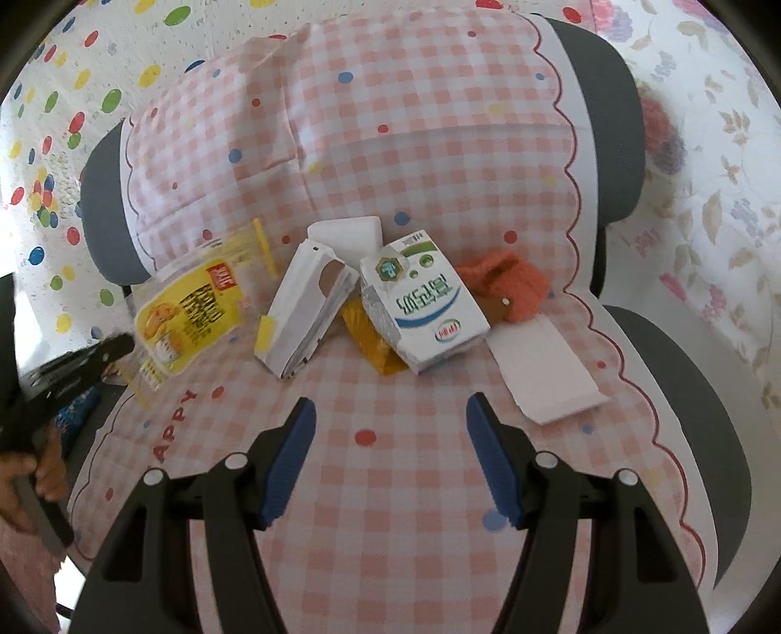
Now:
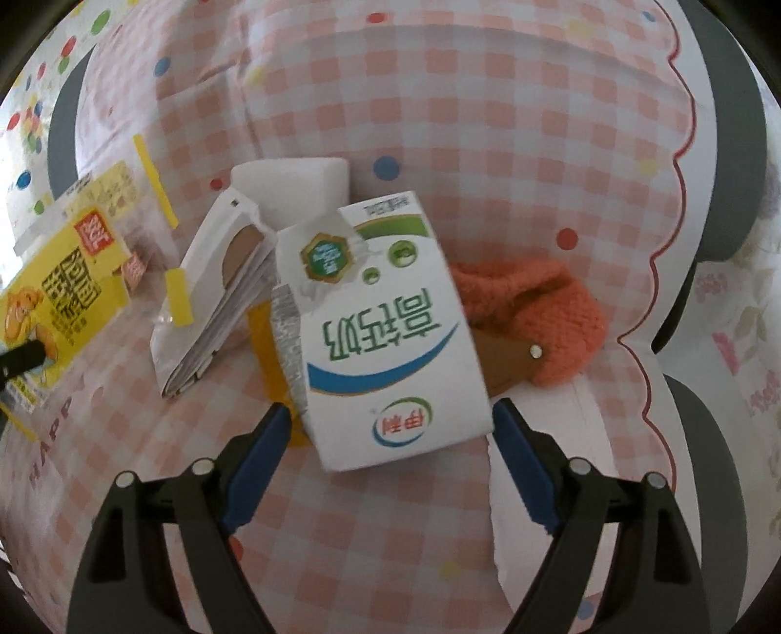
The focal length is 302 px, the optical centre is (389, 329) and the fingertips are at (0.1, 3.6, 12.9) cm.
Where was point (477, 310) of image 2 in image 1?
[467, 286]
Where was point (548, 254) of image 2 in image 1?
[501, 248]
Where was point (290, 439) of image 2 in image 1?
[385, 371]
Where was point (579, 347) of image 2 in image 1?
[533, 296]
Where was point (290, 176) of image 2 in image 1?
[349, 229]
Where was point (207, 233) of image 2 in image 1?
[299, 268]
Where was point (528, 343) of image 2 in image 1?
[500, 298]
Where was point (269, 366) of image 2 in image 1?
[362, 336]
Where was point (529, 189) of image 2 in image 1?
[482, 214]
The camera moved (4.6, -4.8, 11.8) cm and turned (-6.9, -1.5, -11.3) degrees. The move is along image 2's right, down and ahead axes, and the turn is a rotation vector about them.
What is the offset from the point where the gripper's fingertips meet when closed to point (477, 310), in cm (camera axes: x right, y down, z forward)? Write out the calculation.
Match in image 1: (467, 286)
Lens distortion: small
With the camera's turn undone = (467, 286) rotated by (6.9, 1.5, 11.3) degrees = (488, 265)
Parallax in y = 265 - 310 = -45 px
Pixels from centre = 265 - 329 = -64 px
Depth = (focal length * move down - pixels from centre * move ahead) / parallax = (302 * (-4.8) - (-64) * 11.8) / (-45) = (-1449.6 - (-755.2)) / (-45) = -694.4 / (-45) = 15.4 cm
Right of the camera = (x - centre x) * depth / focal length = (477 - 389) * 15.4 / 302 = 4.5 cm
Down from the camera = (y - centre y) * depth / focal length = (310 - 329) * 15.4 / 302 = -1.0 cm
From the fingertips = (right, down, depth) - fingertips = (4.5, -1.0, 15.4) - (0.1, 3.6, 12.9) = (4.4, -4.6, 2.5) cm
Between the fingers? no
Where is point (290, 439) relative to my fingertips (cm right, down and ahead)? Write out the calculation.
Match in image 1: (385, 371)
Lens distortion: too large to triangulate
Estimated depth ≈ 13.2 cm
Right of the camera ≈ -4.8 cm
Down from the camera ≈ 5.3 cm
From the fingertips = (right, down, depth) - fingertips = (-4.8, 5.3, 13.2) - (0.1, 3.6, 12.9) = (-4.9, 1.7, 0.3) cm
Between the fingers? maybe
